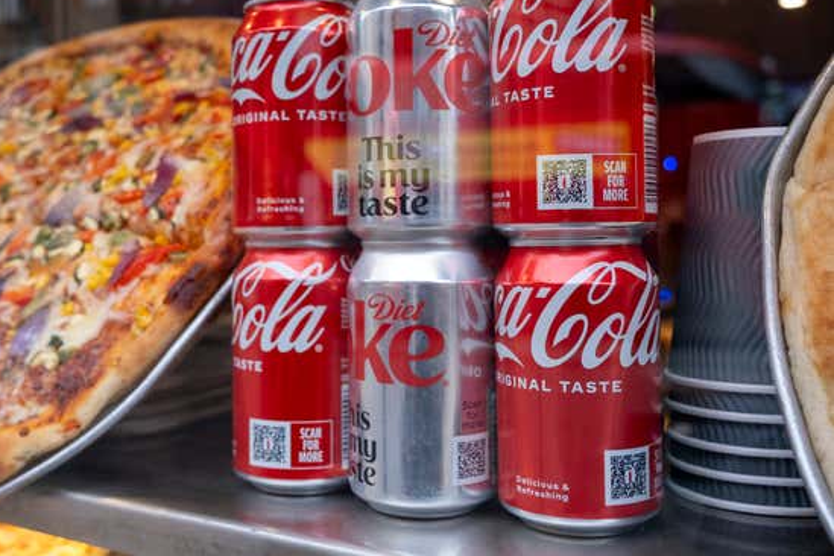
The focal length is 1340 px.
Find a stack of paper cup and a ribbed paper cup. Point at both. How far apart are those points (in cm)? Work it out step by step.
Stack of paper cup: pixel (726, 341), depth ≈ 55.8 cm
Ribbed paper cup: pixel (723, 259), depth ≈ 56.3 cm
Difference in the image plane ≈ 3.4 cm
Depth difference = 56.3 - 55.8 = 0.5 cm
Straight-line distance = √(difference in the image plane² + depth difference²) = √(3.4² + 0.5²) = 3.4 cm
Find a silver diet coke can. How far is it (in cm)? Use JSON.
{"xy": [421, 380], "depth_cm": 54.5}
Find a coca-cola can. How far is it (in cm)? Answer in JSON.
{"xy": [579, 388], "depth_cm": 52.3}
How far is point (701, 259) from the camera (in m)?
0.57
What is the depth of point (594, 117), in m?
0.52
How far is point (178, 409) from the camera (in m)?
0.70
